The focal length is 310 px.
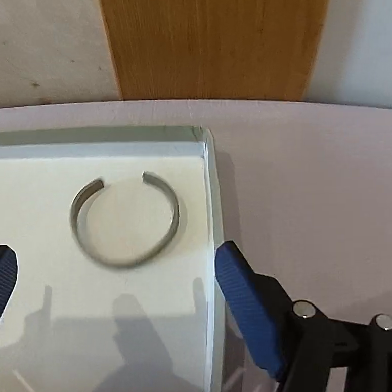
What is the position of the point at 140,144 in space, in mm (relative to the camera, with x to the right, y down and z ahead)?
(-39, -37, 218)

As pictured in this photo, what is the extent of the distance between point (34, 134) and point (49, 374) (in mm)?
171

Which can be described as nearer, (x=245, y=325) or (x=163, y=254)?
(x=245, y=325)

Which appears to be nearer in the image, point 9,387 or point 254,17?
point 9,387

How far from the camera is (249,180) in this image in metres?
0.218

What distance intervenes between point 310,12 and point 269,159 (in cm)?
11.5

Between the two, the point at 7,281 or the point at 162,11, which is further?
the point at 162,11

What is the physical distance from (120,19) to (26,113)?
13.1 centimetres

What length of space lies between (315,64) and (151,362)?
0.831ft

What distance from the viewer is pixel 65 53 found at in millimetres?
232

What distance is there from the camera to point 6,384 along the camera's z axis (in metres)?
0.135

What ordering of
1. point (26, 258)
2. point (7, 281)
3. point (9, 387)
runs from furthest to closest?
point (26, 258), point (9, 387), point (7, 281)

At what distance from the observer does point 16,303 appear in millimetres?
162

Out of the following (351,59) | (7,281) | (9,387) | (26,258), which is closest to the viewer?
(7,281)

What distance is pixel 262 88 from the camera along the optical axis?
0.253 m

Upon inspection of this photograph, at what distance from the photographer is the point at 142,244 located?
188 millimetres

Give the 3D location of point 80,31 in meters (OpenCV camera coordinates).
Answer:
(-0.087, -0.133, 0.213)

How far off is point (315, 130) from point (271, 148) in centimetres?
4.9

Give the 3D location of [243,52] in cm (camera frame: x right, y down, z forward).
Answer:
(4.1, -10.8, 22.2)

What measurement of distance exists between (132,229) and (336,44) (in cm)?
22.0

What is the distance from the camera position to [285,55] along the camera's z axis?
0.224m

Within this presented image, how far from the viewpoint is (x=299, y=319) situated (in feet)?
0.257

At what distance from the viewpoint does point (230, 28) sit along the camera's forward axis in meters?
0.204
